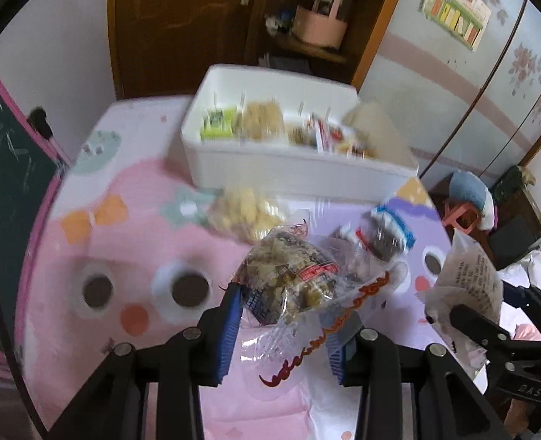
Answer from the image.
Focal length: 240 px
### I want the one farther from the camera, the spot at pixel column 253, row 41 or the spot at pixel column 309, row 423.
the spot at pixel column 253, row 41

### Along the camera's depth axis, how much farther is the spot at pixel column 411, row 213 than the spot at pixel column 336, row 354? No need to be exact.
28 cm

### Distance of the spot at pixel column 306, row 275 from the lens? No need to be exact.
10 cm

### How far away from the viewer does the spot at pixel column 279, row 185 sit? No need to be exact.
30 cm

